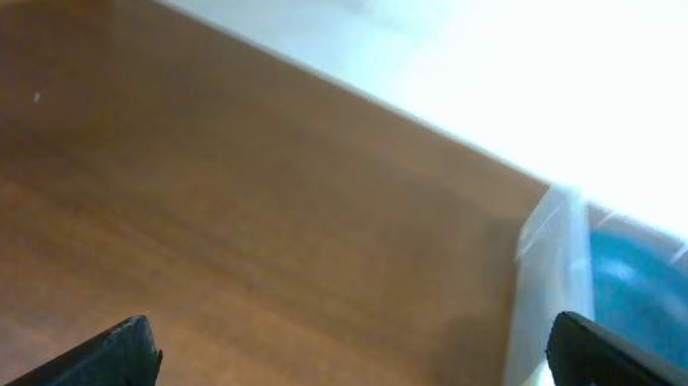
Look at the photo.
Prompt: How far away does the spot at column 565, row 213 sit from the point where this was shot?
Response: ~39.4 centimetres

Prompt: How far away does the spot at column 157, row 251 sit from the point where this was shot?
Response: ~35.7 centimetres

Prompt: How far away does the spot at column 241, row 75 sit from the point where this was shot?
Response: ~60.2 centimetres

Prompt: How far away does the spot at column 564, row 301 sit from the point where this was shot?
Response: ~31.4 centimetres

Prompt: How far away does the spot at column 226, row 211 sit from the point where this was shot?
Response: ~41.1 centimetres

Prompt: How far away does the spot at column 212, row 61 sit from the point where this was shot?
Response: ~60.5 centimetres

